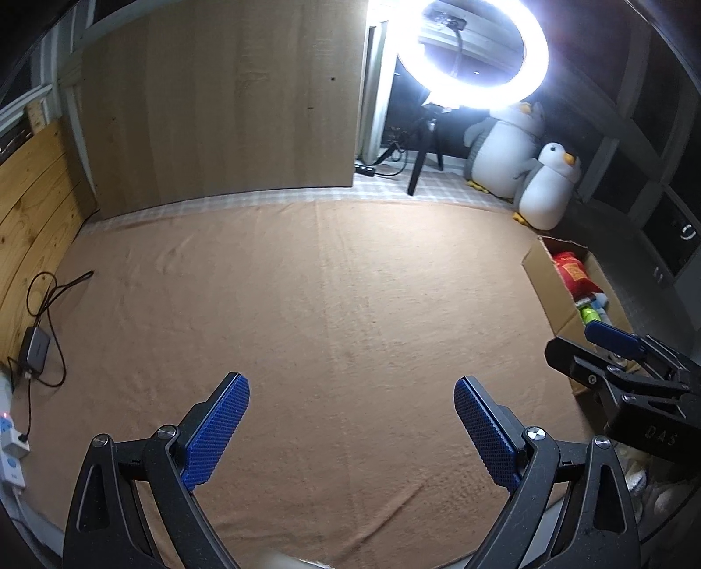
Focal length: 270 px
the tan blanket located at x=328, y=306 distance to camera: 12.3 inches
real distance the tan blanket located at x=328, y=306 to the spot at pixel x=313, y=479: 7.5 inches
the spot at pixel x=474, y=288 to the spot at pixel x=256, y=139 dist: 16.8 inches
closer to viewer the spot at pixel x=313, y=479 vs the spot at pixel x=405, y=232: the spot at pixel x=313, y=479
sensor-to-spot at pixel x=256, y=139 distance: 15.1 inches
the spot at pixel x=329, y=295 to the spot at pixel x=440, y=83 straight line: 16.9 inches
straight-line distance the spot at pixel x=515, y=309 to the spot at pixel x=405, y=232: 8.2 inches
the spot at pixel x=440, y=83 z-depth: 13.9 inches
